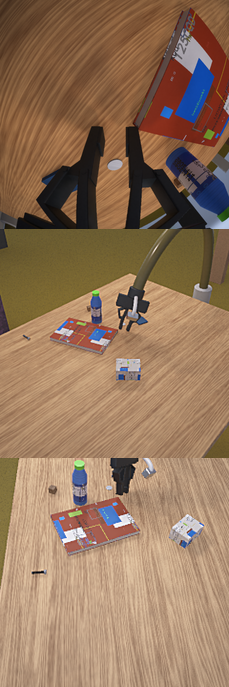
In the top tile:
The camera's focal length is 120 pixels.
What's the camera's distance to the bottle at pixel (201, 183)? 10.9 centimeters.
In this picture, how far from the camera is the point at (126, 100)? 12.1 centimeters.
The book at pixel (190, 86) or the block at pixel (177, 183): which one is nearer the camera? The book.
